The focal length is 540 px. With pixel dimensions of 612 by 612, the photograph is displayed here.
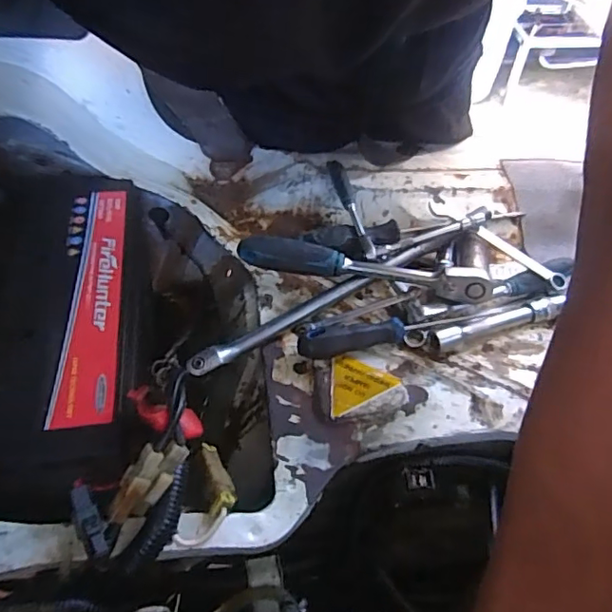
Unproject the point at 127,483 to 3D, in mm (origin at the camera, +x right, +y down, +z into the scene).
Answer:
(-111, 110, 339)

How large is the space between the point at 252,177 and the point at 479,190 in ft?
0.856

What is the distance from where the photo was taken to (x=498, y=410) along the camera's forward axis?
0.461 metres

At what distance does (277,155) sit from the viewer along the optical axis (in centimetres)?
62.4

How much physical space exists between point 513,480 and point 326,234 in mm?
375

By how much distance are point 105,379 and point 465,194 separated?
432 mm

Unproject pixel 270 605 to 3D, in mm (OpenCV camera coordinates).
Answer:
(-33, 274, 498)

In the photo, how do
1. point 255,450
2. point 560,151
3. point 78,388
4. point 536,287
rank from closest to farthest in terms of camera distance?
point 78,388, point 255,450, point 536,287, point 560,151

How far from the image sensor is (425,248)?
564mm

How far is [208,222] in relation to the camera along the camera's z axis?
587 millimetres

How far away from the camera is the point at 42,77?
1.722 feet

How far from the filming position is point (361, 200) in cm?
60.8

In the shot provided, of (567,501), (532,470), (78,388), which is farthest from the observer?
(78,388)

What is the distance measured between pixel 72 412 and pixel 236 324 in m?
0.211

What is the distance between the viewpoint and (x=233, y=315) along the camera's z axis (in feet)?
1.866

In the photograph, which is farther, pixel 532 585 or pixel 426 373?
pixel 426 373

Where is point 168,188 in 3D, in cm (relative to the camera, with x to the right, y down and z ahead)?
(-14.7, -12.5, 58.2)

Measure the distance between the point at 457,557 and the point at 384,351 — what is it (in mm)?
228

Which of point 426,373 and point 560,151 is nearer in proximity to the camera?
point 426,373

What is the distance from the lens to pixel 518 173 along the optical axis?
63.4 cm

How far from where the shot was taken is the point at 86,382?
39.5cm

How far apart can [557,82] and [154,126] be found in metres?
2.227

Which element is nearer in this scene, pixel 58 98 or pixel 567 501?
pixel 567 501
